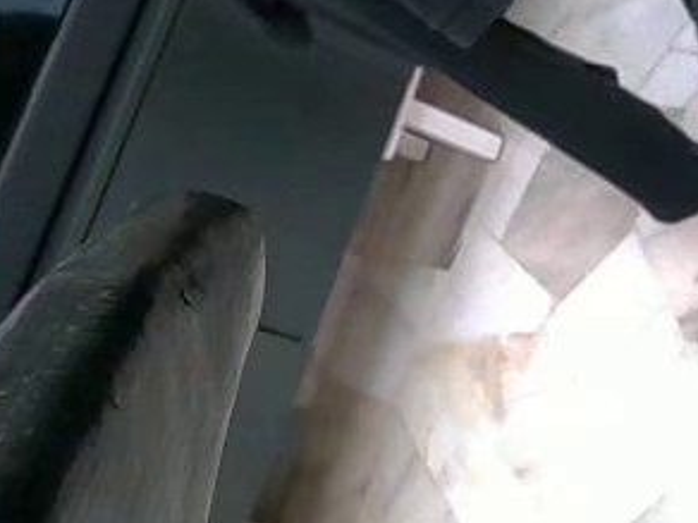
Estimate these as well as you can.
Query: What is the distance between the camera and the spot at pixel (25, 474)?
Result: Around 0.064 m
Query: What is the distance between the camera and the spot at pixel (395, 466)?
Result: Around 1.249 m
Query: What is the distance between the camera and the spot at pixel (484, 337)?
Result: Around 1.160 m
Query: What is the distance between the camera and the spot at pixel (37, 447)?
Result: Around 0.065 m
